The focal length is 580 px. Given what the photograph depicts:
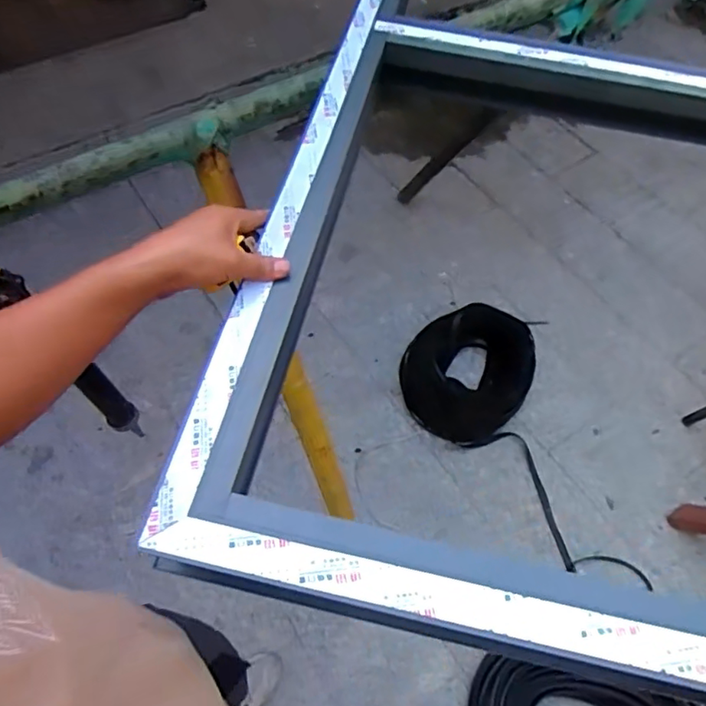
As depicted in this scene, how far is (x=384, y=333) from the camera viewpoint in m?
1.932

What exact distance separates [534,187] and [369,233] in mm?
731

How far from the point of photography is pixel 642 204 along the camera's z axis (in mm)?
2341

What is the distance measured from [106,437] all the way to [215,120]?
117.4 centimetres

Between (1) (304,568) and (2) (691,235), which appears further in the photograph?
(2) (691,235)

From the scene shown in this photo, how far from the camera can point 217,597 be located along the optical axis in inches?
60.88

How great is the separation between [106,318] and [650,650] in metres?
0.521

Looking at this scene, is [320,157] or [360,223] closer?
[320,157]

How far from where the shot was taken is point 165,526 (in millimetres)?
466

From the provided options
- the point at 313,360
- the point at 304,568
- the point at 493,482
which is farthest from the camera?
the point at 313,360

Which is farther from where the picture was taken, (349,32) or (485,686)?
(485,686)

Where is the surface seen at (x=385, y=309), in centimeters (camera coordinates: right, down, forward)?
(11.1, -14.8, 198.4)

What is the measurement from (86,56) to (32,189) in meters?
2.088

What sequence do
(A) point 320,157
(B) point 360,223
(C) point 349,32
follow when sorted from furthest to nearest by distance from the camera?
1. (B) point 360,223
2. (C) point 349,32
3. (A) point 320,157

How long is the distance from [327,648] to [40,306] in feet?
4.162

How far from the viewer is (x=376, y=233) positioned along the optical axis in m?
2.164

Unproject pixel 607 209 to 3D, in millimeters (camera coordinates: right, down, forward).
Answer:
(1045, -590, 2368)

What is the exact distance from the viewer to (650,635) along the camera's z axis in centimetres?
43.9

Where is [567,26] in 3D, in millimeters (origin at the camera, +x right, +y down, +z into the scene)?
(415, -632, 1112)

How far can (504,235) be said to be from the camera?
7.298 feet

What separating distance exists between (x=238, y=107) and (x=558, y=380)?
1.419 metres

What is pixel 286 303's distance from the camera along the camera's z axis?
58.4cm

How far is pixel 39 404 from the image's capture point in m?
0.523
